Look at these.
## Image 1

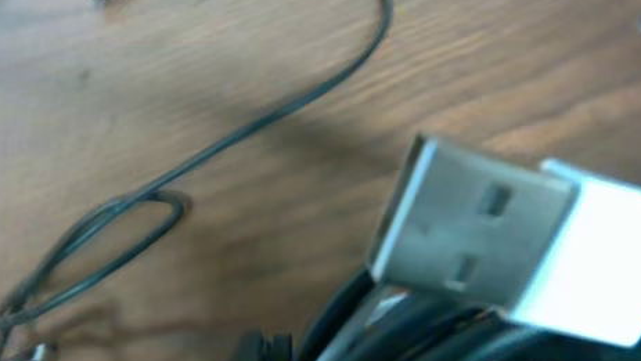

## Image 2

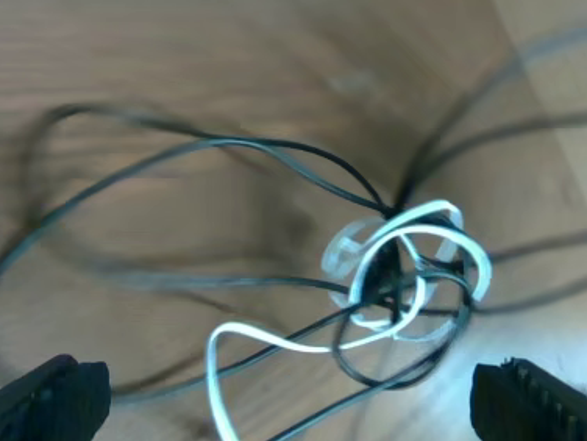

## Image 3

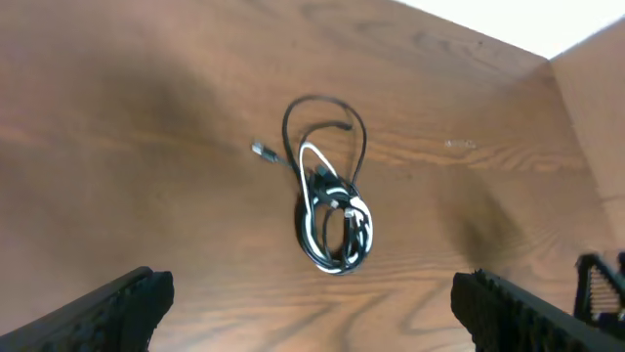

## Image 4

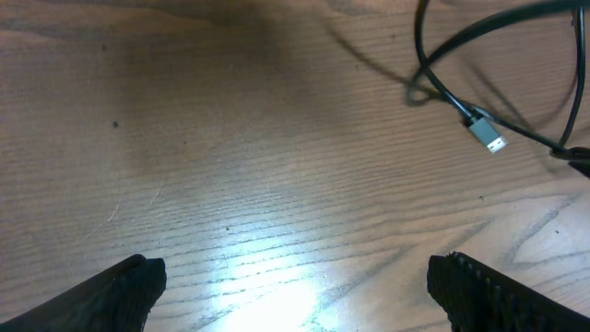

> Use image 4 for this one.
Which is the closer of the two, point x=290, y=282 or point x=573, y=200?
point x=290, y=282
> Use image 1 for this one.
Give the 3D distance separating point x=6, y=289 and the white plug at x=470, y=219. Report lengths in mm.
about 228 mm
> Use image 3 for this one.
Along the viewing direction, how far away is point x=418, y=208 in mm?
about 483 mm
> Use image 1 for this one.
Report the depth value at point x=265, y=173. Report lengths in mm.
about 229 mm
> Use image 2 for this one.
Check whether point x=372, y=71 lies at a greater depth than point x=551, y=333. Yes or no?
no
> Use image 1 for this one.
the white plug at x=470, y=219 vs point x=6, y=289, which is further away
point x=6, y=289
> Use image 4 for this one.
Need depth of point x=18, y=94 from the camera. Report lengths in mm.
about 163 mm
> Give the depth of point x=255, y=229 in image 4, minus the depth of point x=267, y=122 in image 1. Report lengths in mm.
-37 mm
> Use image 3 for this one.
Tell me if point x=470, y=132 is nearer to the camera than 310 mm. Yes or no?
no
